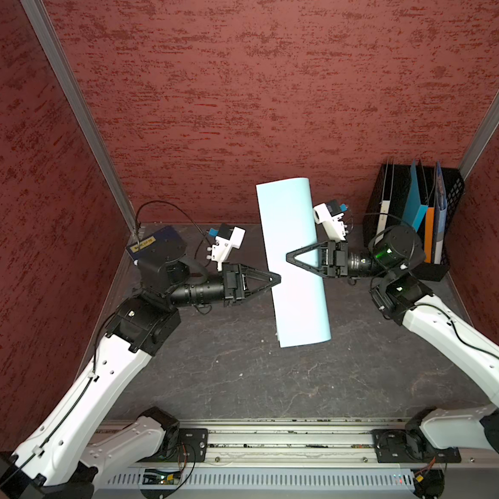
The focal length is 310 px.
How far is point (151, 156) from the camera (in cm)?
103.4
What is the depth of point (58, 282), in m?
0.826
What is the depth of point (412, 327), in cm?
53.2
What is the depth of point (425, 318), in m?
0.509
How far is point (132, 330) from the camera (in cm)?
45.1
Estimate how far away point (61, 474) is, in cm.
37.8
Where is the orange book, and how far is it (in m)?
(428, 235), 0.937 m
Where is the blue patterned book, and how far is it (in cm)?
(440, 209), 86.7 cm
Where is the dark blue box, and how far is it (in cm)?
(164, 248), 46.6 cm
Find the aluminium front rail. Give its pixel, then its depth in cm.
(239, 456), 74.3 cm
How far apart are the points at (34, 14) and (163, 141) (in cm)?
39.0
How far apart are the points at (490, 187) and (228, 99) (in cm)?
83.2
